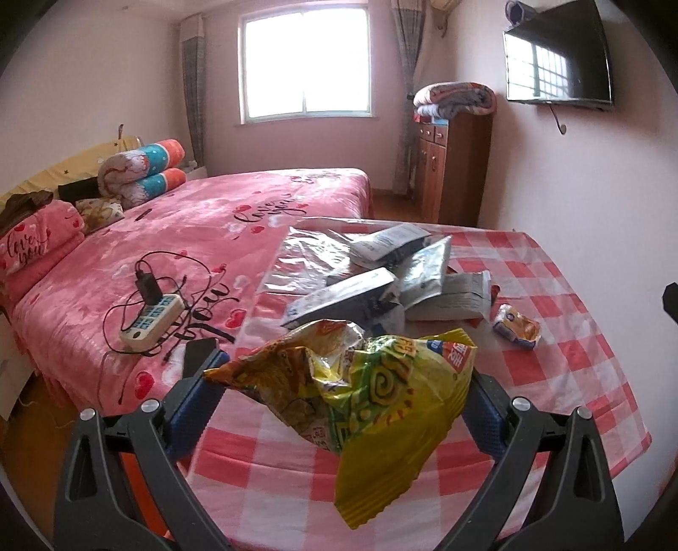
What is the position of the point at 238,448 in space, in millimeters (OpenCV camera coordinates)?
(-94, 167, 199)

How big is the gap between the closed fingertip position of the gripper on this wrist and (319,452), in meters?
0.15

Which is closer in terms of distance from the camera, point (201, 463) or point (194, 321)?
point (201, 463)

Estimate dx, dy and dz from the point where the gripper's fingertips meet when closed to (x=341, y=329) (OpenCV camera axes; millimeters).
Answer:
(3, -14, -29)

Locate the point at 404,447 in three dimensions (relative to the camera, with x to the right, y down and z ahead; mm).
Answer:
(23, 56, 70)

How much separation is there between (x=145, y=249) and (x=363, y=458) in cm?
104.5

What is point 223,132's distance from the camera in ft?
7.94

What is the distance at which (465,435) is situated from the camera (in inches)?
7.94

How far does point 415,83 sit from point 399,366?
2.73 meters

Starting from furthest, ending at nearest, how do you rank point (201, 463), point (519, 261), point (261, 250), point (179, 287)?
point (261, 250)
point (179, 287)
point (519, 261)
point (201, 463)

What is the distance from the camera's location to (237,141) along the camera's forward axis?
2480 millimetres

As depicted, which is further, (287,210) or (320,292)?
(287,210)

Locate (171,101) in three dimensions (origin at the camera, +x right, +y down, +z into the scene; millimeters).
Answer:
(-1859, -1986, 2004)

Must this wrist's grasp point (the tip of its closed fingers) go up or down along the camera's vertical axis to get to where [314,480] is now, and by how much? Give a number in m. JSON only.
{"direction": "down", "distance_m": 0.146}

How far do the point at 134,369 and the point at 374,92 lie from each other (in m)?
2.76

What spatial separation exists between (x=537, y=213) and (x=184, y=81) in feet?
11.16

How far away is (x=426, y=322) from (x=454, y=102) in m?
1.48

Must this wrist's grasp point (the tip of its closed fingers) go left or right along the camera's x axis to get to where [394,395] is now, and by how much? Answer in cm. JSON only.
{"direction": "right", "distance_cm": 1.9}

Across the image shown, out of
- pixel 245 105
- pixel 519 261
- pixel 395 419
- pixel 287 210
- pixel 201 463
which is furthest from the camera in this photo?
pixel 245 105

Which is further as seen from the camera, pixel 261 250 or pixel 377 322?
pixel 261 250

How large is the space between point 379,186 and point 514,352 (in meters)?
2.61

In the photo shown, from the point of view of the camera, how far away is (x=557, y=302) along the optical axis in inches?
13.60

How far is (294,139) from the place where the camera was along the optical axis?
2.46m

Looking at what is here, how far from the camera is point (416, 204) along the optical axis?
232.5cm

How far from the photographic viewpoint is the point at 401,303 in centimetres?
31.1

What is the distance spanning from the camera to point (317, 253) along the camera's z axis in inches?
19.18

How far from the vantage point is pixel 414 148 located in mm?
2238
